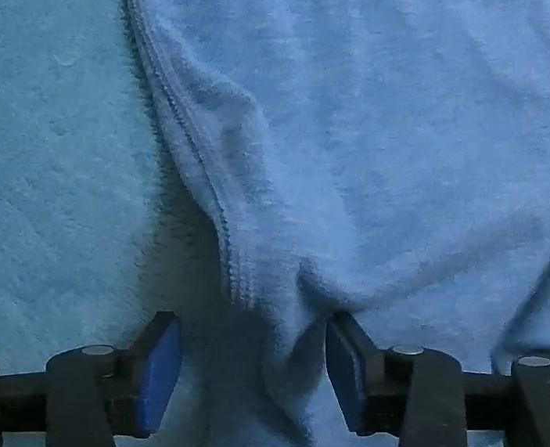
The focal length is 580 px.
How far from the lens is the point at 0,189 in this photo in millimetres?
156

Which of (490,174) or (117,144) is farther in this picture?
(490,174)

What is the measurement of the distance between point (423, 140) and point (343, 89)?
1.54 inches

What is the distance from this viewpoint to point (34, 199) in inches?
6.30

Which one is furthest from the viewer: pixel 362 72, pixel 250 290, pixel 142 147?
pixel 362 72

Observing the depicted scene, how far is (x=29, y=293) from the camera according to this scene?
0.156 m

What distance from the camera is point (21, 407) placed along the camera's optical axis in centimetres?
8.9

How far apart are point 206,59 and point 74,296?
0.282 ft

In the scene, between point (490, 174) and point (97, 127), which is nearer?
point (97, 127)

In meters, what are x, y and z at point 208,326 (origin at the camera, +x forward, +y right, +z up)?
(0.179, -0.021, -0.032)

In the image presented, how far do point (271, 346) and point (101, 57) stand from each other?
102 millimetres

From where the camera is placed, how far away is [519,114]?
250 millimetres

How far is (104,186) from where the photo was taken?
0.558 feet

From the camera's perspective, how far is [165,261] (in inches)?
6.92

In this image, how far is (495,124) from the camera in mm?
241

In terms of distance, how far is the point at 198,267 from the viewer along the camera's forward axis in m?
0.180

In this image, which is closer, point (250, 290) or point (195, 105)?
point (250, 290)

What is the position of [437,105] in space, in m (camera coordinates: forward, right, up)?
(0.228, 0.066, 0.047)

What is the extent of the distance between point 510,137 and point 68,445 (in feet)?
0.749

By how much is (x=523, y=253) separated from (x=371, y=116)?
3.30 inches

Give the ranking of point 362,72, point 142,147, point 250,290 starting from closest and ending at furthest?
1. point 250,290
2. point 142,147
3. point 362,72

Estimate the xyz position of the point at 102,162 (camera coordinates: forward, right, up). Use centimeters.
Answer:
(17.0, -5.2, 1.8)

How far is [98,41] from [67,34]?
1.1cm
